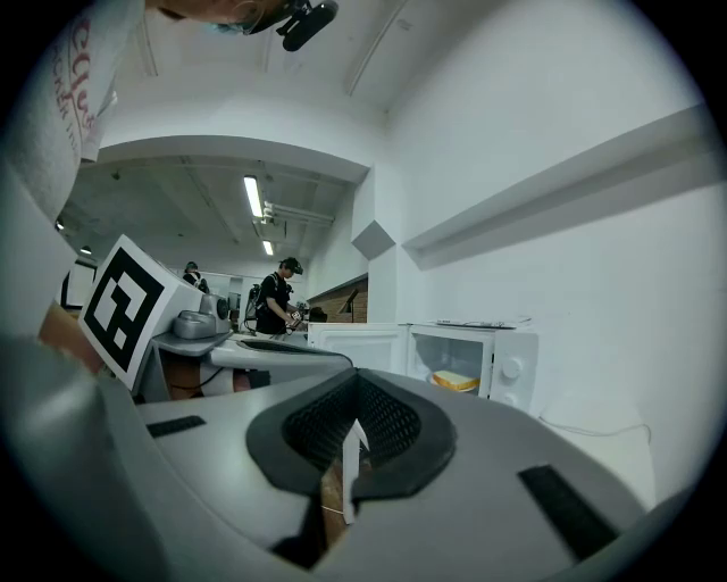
**Camera-to-food located at (454, 382) range in cm? Digits only.**
45.1

**Which has more distance from the camera: pixel (431, 255) or pixel (251, 257)?**
pixel (251, 257)

**If I'm looking through this camera, how far away is pixel (228, 260) in cm? Digits only.**
509.7

**depth of pixel (384, 182)
Report lengths in cm. Digits only.**
111.7

**From the camera, how far is pixel (407, 172) in cm? Digits only.**
105.0

**For this image, determine the depth of pixel (439, 257). Report lengths in cm. Digits only.**
97.0

**Estimate the distance that separates the food located at (454, 382) and pixel (251, 257). Report lengths in cm. Digits only.**
664.8

